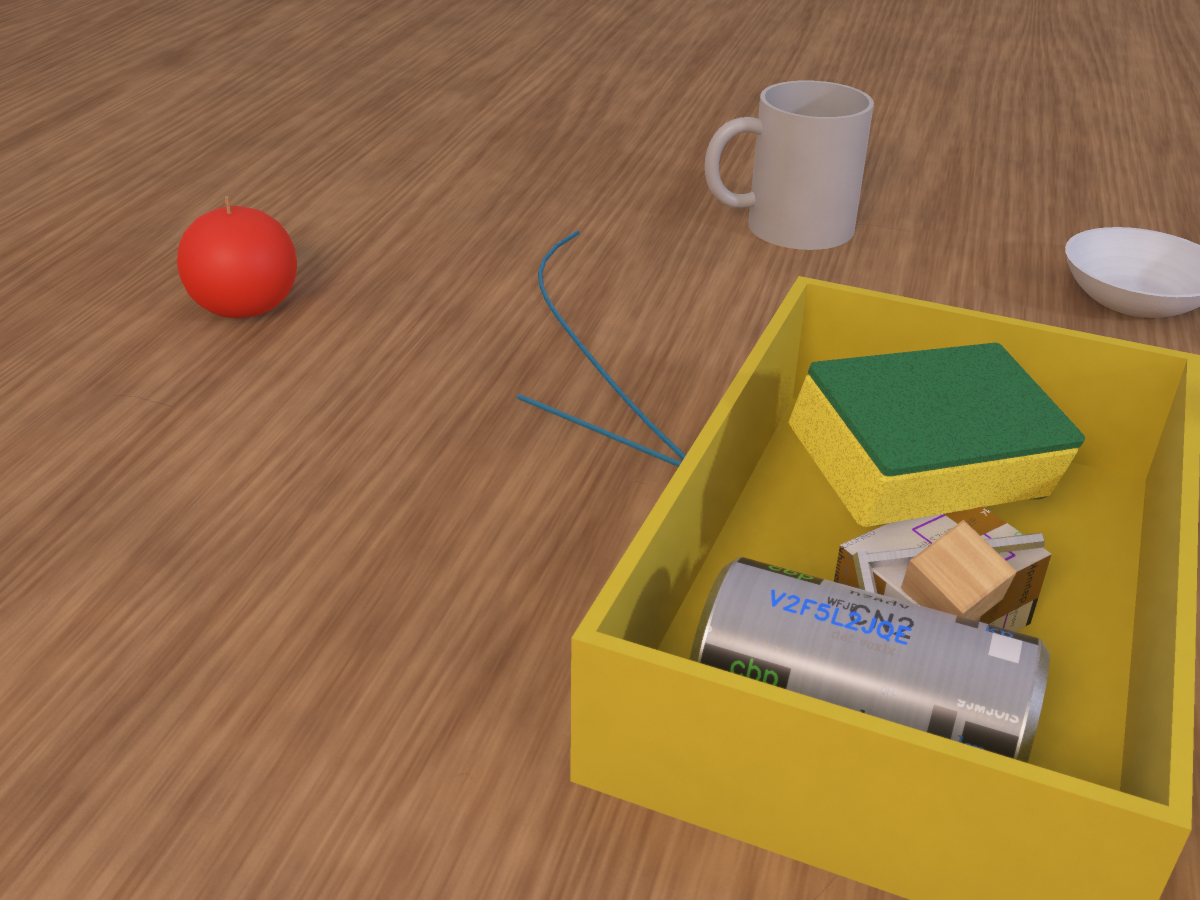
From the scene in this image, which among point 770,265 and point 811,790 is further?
point 770,265

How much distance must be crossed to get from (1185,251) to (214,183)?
0.691 meters

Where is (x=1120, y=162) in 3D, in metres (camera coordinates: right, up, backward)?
(0.423, 0.234, -0.987)

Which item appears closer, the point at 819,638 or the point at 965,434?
the point at 819,638

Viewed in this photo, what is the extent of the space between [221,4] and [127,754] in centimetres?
106.0

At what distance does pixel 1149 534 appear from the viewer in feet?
1.832

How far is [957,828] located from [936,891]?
0.034m

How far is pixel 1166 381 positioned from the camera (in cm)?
59.3

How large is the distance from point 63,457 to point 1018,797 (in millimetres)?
490

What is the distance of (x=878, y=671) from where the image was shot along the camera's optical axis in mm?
427

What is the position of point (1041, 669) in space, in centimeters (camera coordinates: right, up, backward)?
(15.3, -7.6, -42.2)

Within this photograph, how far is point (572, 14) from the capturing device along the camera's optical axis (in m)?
1.307

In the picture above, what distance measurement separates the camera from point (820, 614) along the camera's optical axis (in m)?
0.441

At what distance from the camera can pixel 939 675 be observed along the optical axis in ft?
1.385

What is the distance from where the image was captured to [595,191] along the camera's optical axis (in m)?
0.920

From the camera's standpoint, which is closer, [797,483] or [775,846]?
[775,846]

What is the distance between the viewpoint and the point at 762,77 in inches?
45.13
